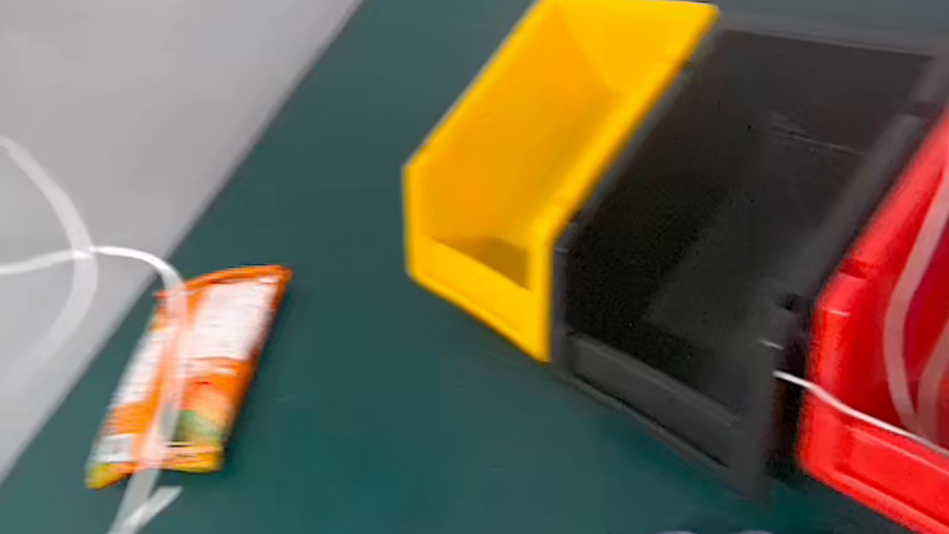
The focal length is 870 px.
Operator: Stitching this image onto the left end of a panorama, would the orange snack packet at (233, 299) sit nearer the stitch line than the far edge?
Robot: no
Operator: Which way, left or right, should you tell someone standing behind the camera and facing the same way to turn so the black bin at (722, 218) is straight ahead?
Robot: right
